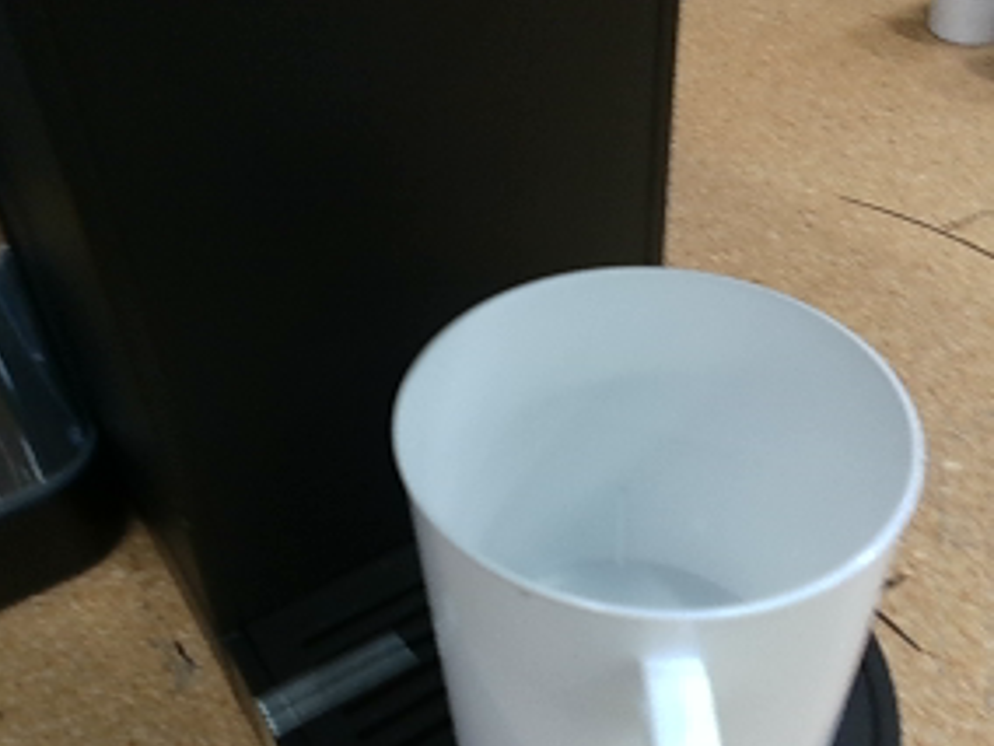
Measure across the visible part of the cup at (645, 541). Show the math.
Physical span ≈ 6.1 cm
Edge pixels: (418, 541), (894, 541)
Span in the image = 894 − 418 = 476 px
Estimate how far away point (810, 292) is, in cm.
35.7
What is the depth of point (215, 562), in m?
0.216
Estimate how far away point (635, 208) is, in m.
0.224
